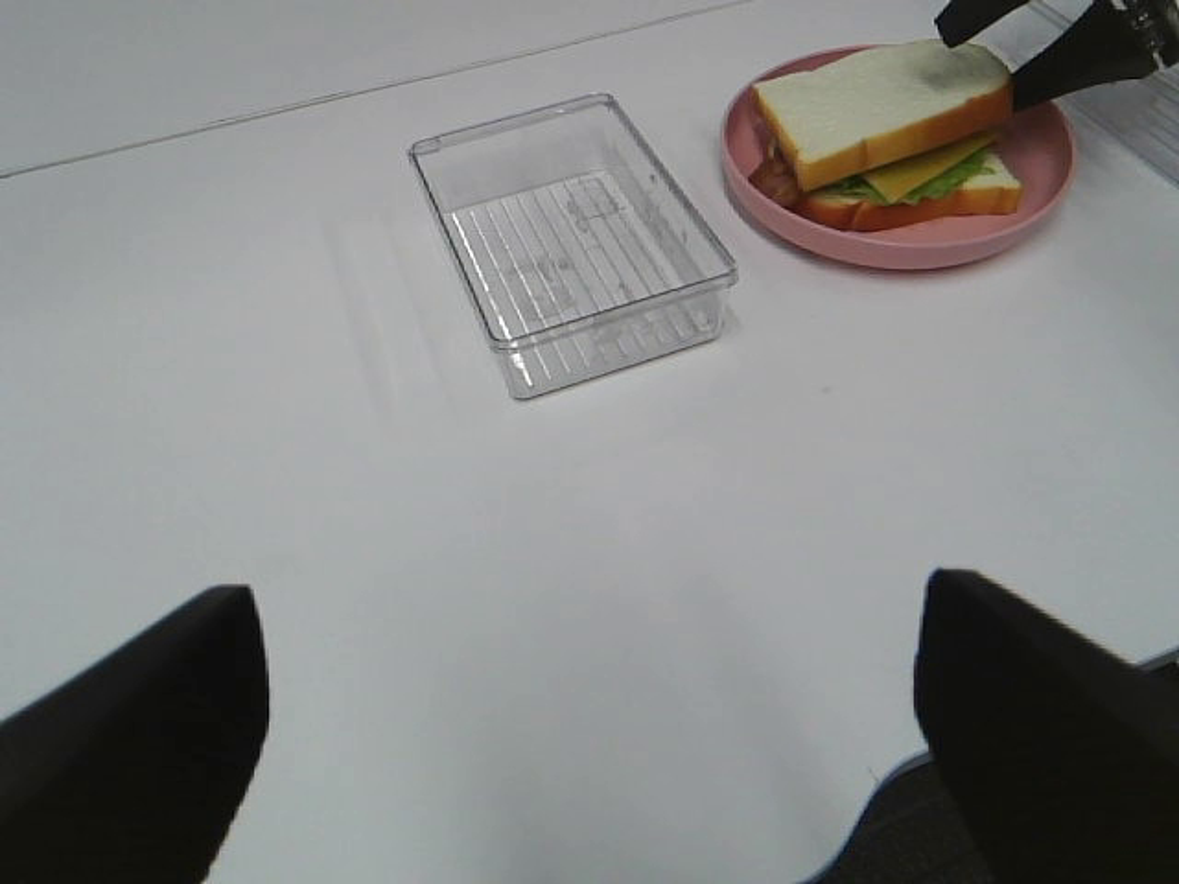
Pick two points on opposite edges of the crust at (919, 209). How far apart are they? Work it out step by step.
Actual size ~ 12.3 cm
Edge pixels: (804, 216), (1018, 204)
Size in the image = sqrt((1018 - 804)**2 + (216 - 204)**2) = 214 px
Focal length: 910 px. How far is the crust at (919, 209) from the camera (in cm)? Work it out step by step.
Depth = focal length * actual size / size in the image = 910 * 12.3 / 214 = 52.3 cm
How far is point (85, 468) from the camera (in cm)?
46.1
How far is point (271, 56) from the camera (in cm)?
72.6
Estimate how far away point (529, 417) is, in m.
0.468
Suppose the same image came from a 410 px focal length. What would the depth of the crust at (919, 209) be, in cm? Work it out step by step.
Depth = focal length * actual size / size in the image = 410 * 12.3 / 214 = 23.6 cm
